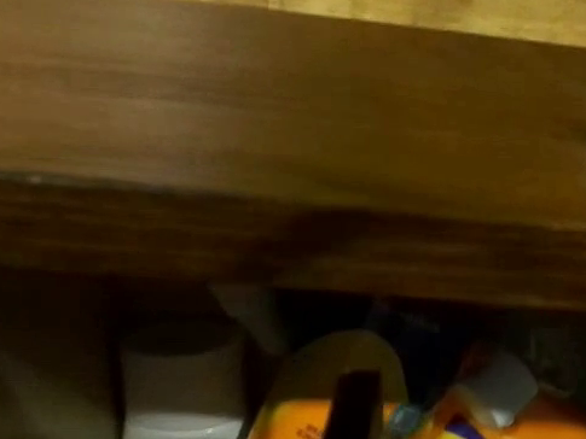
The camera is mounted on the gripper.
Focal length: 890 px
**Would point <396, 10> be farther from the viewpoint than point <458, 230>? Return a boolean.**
true

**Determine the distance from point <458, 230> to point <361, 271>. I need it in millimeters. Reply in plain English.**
Roughly 18 millimetres in a straight line.

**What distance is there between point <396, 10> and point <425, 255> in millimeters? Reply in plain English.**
Around 959 millimetres.

